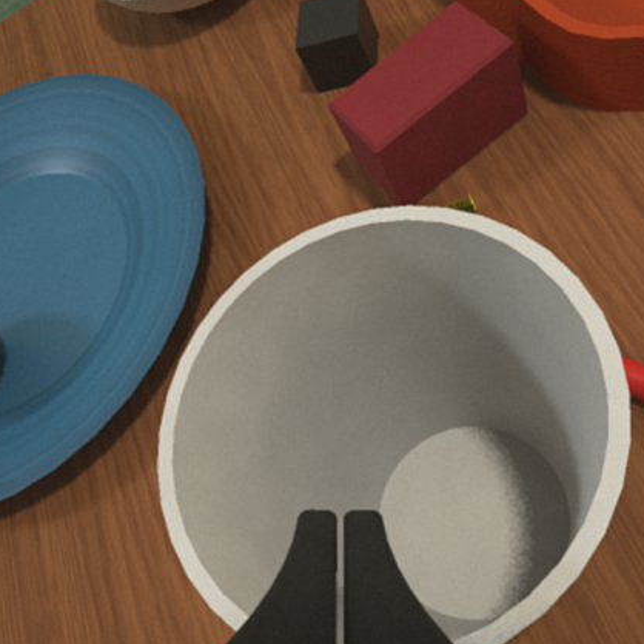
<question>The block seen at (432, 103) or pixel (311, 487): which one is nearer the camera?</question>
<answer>pixel (311, 487)</answer>
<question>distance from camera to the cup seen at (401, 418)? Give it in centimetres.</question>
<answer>20.3</answer>
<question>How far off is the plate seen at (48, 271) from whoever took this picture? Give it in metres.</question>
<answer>0.303</answer>
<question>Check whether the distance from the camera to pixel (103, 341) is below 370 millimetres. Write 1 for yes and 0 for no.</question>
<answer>1</answer>
